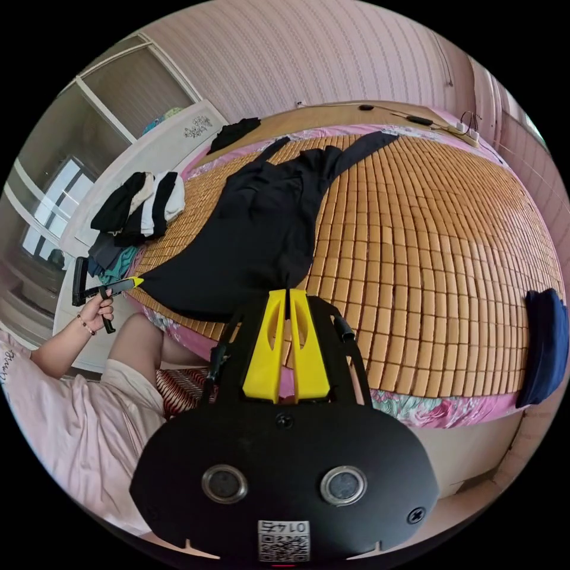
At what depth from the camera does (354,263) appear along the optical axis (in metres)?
0.310

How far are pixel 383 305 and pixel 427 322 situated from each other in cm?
9.0

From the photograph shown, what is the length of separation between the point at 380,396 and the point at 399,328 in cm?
12.0

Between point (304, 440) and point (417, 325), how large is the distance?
0.959ft

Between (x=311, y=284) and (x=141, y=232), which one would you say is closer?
(x=311, y=284)

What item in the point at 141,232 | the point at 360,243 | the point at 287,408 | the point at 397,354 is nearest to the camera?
the point at 287,408

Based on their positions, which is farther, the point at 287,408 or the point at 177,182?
the point at 177,182

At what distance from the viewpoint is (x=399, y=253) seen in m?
0.283

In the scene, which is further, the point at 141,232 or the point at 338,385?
the point at 141,232

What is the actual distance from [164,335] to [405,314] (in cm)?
81.2

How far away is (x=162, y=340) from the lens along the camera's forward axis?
1.884ft

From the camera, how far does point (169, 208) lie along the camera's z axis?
64.4 centimetres

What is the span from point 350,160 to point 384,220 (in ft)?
0.860

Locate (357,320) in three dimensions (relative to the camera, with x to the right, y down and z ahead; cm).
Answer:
(12.6, 5.2, 27.0)

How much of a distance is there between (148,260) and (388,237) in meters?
0.988

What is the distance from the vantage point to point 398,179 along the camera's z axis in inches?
13.60

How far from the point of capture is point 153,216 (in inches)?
23.47

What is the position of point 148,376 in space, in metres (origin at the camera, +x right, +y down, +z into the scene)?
(-0.446, 0.280, 0.396)

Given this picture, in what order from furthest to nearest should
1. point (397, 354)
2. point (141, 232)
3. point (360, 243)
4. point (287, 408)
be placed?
point (141, 232) → point (360, 243) → point (397, 354) → point (287, 408)

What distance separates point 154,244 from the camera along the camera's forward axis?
0.715 meters

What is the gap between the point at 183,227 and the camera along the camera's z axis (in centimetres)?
63.5

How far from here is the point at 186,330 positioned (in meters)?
0.414

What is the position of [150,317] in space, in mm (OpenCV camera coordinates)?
(-549, 111, 549)
